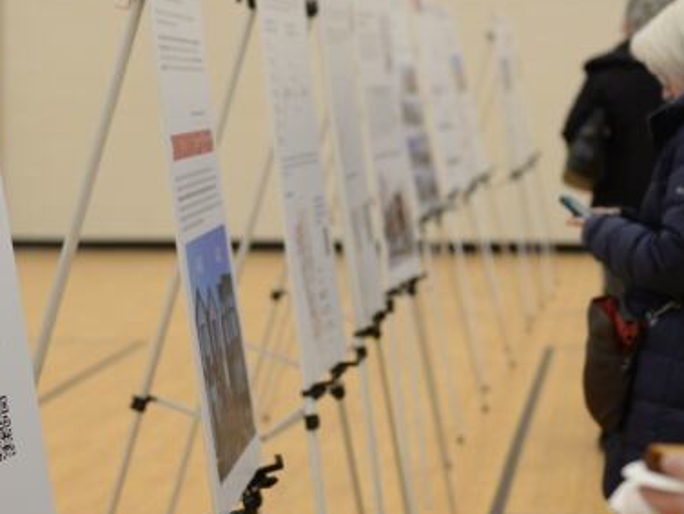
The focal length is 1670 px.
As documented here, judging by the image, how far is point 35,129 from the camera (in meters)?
12.0

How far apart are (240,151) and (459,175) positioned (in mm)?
4481

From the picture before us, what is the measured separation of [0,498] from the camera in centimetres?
210

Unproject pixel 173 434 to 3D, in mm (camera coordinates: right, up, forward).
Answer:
(-639, -673, 6357)

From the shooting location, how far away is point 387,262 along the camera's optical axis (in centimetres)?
484

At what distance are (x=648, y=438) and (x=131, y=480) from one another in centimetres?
281

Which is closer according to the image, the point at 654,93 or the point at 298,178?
the point at 298,178

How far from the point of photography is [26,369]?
7.26 ft

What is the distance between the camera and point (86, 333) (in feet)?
28.5

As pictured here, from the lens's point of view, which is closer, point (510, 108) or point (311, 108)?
point (311, 108)

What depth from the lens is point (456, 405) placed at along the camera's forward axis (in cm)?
663

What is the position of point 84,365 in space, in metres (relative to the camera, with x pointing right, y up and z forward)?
(-1.19, -0.50, 7.74)

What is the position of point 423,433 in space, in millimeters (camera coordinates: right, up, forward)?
(302, -650, 6200)

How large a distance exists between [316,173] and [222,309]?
0.88 meters

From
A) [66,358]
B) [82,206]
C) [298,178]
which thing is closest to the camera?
[82,206]

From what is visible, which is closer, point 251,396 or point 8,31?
point 251,396

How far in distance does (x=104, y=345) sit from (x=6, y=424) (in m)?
6.23

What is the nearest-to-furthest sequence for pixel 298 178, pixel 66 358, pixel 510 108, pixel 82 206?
pixel 82 206
pixel 298 178
pixel 66 358
pixel 510 108

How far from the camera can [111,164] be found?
469 inches

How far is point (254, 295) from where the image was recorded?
9685 millimetres

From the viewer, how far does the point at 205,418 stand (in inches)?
103

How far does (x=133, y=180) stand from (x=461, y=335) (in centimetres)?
402

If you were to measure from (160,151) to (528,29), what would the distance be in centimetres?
269
